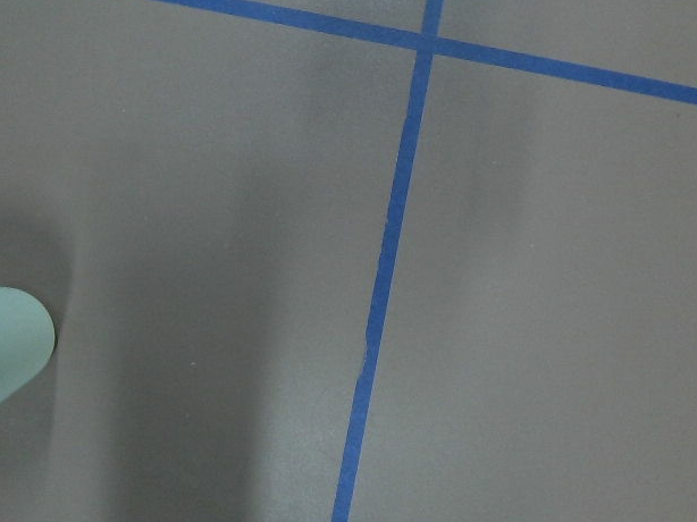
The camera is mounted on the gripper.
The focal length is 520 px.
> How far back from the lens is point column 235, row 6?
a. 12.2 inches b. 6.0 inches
a
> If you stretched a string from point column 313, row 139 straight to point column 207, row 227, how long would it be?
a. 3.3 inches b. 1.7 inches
a
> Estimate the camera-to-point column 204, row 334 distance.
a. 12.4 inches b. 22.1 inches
a
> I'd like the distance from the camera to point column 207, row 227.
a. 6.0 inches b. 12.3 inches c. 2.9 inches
b
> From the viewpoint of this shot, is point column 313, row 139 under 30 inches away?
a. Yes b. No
a
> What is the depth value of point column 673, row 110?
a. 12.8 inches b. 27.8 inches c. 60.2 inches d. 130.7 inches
a
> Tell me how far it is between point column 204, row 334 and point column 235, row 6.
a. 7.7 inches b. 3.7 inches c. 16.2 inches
a
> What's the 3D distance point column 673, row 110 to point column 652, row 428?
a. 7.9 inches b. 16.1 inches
a
